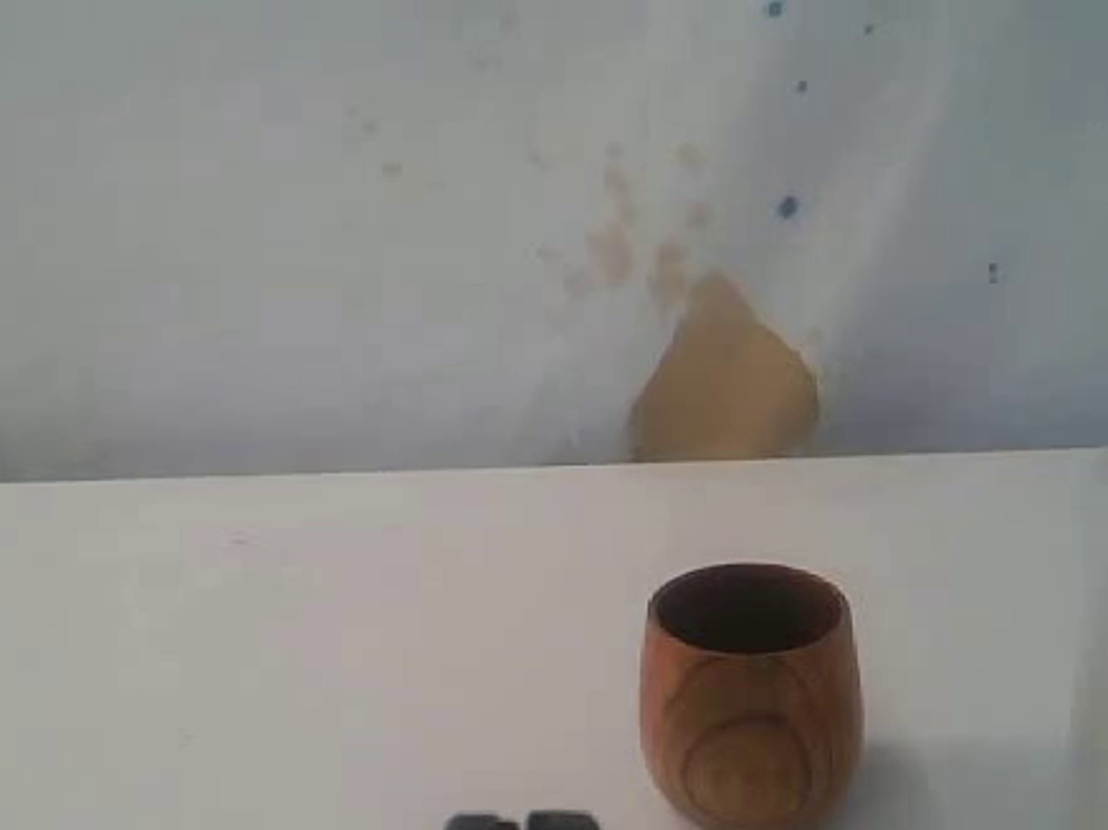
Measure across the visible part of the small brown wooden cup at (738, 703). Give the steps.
Actual size ≈ 7.1 cm
Edges: (641, 703), (861, 703)
Apparent size = 861 - 641 = 220 px
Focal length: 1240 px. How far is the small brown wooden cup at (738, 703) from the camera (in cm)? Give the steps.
Depth = focal length × actual size / apparent size = 1240 × 7.1 / 220 = 40.0 cm
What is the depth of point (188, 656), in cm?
57.8
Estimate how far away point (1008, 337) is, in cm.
71.8
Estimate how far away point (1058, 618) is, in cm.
54.1
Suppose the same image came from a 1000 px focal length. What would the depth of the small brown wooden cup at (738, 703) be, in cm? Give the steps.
Depth = focal length × actual size / apparent size = 1000 × 7.1 / 220 = 32.3 cm
